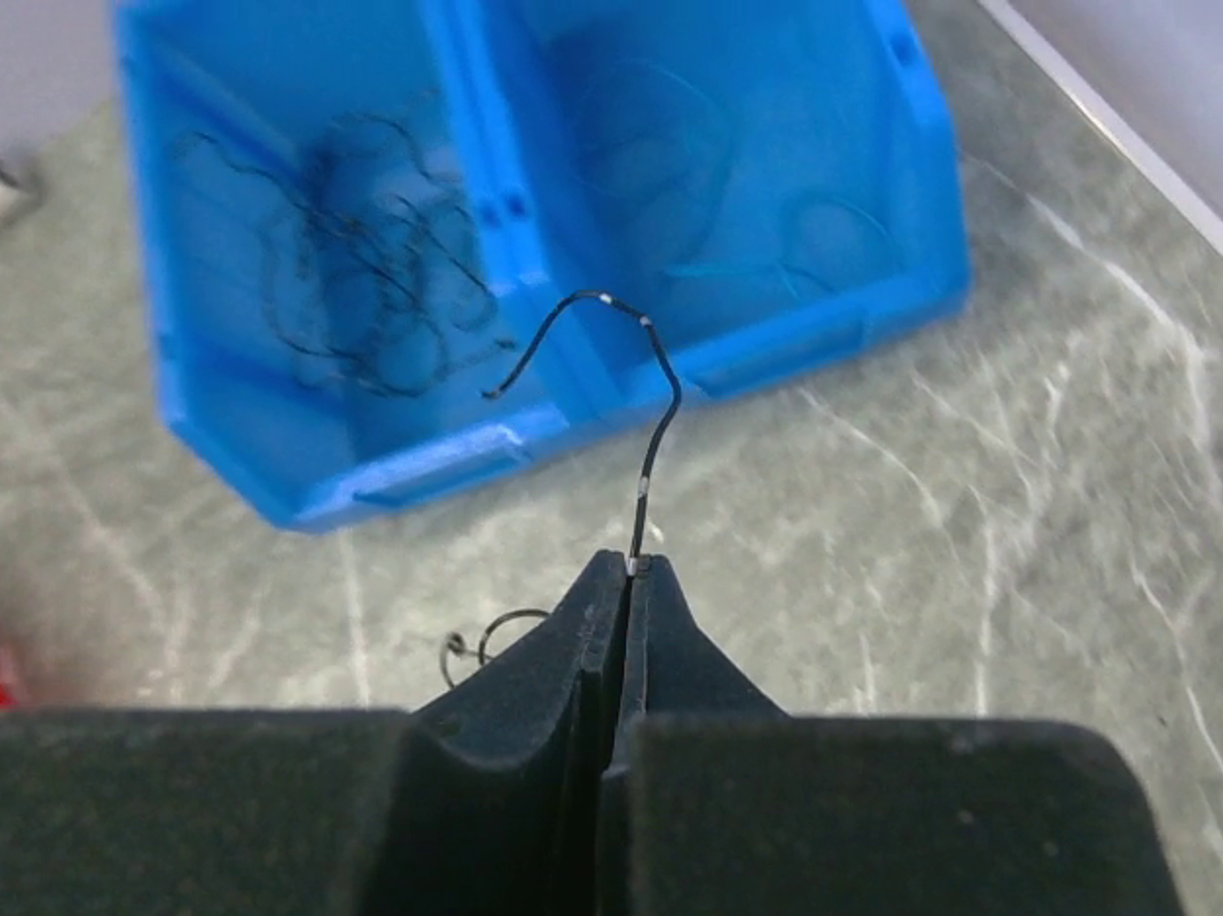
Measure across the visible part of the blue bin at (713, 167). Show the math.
Actual span ≈ 16.8 cm
Edge pixels: (482, 200), (959, 200)
Apparent span = 959 - 482 = 477 px
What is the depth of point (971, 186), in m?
0.380
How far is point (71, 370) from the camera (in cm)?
48.3
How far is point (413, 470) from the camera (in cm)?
35.8
